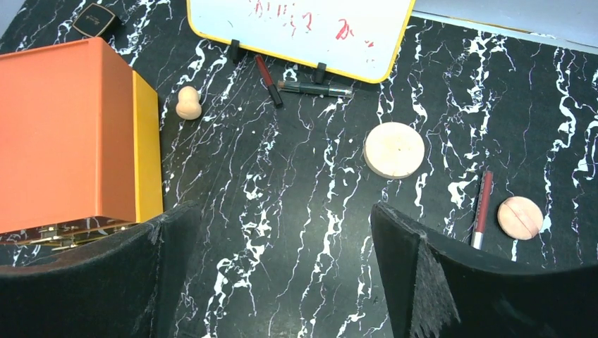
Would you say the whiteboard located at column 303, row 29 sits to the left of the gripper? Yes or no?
No
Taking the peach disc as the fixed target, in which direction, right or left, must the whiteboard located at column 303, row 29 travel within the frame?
right
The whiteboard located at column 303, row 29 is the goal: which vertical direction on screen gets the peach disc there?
up
